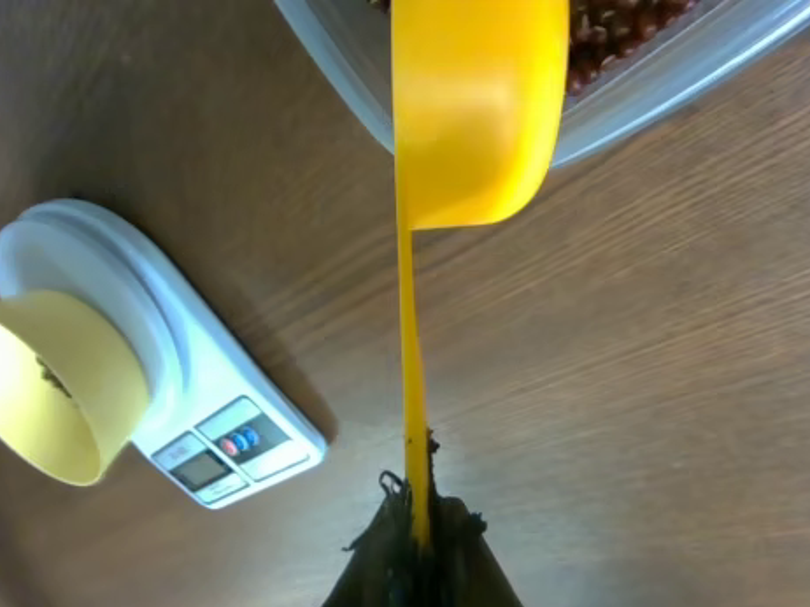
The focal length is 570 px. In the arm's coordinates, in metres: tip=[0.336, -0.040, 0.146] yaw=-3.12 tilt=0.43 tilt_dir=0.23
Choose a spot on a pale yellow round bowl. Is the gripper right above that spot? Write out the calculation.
Pale yellow round bowl: at (25, 327)
Going straight down, the gripper lands at: (598, 225)
Gap right in the image ≈ -0.254 m
Gap up in the image ≈ -0.067 m
Image right, in the arm's axes = (cos(yaw), sin(yaw)) = (cos(-3.12), sin(-3.12)) = (-1.000, -0.022)
Image up, in the arm's axes = (-sin(yaw), cos(yaw)) = (0.022, -1.000)
Move = gap right × image right + gap up × image up = -0.254 × (-1.000, -0.022) + (-0.067) × (0.022, -1.000) = (0.253, 0.073) m
Target = tip + move = (0.336, -0.040) + (0.253, 0.073) = (0.589, 0.033) m
Distance to move = √(0.253² + 0.073²) = 0.263 m
Lined up (within 0.02 m)? 0.263 ≥ 0.02, so no
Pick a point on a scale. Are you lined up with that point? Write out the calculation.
Scale: at (223, 435)
Going straight down, the gripper lands at: (598, 225)
Gap right in the image ≈ -0.205 m
Gap up in the image ≈ -0.167 m
Image right, in the arm's axes = (cos(yaw), sin(yaw)) = (cos(-3.12), sin(-3.12)) = (-1.000, -0.022)
Image up, in the arm's axes = (-sin(yaw), cos(yaw)) = (0.022, -1.000)
Move = gap right × image right + gap up × image up = -0.205 × (-1.000, -0.022) + (-0.167) × (0.022, -1.000) = (0.201, 0.172) m
Target = tip + move = (0.336, -0.040) + (0.201, 0.172) = (0.537, 0.132) m
Distance to move = √(0.201² + 0.172²) = 0.265 m
Lined up (within 0.02 m)? 0.265 ≥ 0.02, so no
